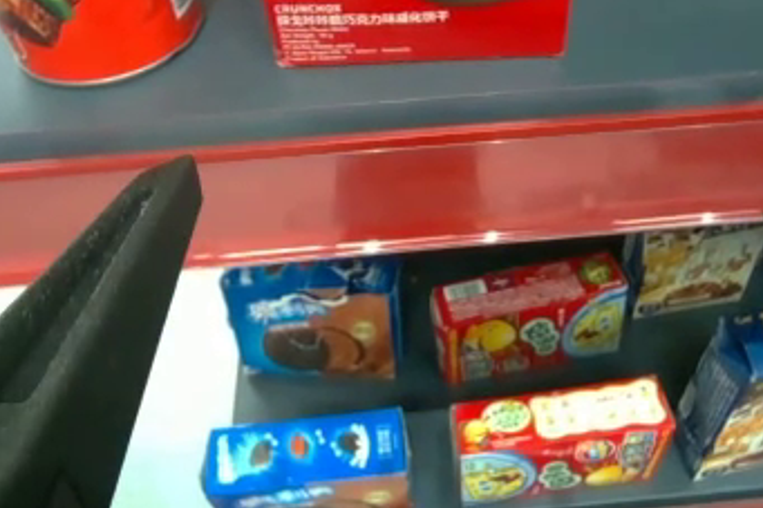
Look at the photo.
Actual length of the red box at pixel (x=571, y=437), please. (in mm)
About 144 millimeters.

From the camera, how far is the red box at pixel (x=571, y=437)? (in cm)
That's 48.1 centimeters.

